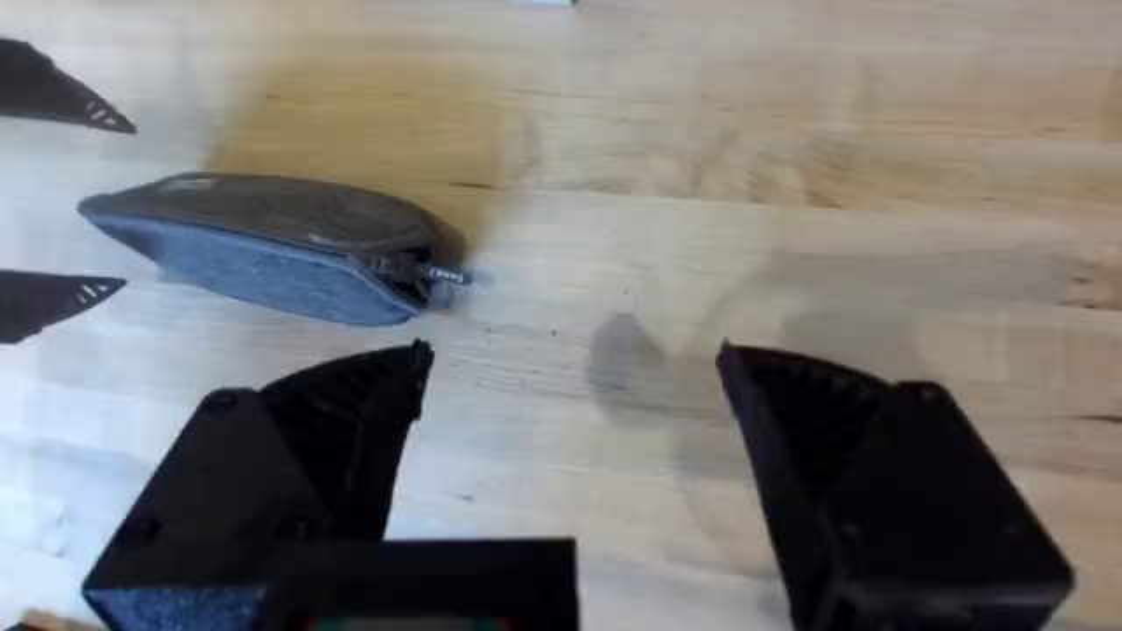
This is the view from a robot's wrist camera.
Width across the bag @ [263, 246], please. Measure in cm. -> 8.7 cm
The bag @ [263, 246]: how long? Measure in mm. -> 243 mm
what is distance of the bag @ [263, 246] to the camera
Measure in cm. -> 37.6 cm
